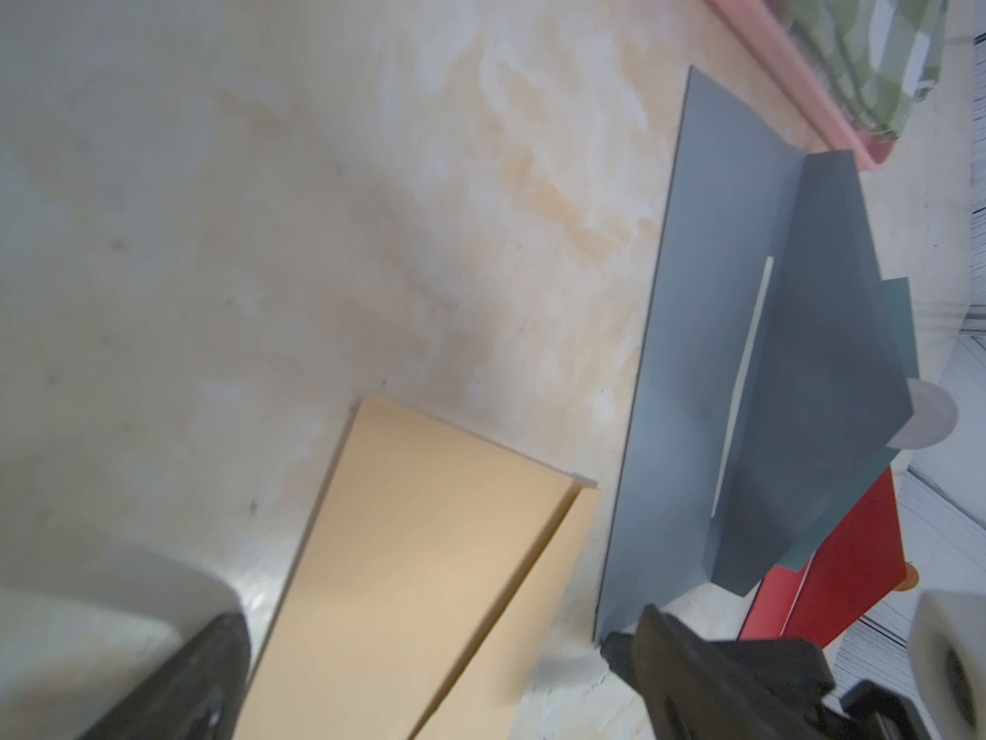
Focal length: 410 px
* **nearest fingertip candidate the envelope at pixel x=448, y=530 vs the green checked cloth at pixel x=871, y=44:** The envelope
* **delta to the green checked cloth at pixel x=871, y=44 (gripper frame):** 7.5 inches right; 5.3 inches up; 6.4 inches forward
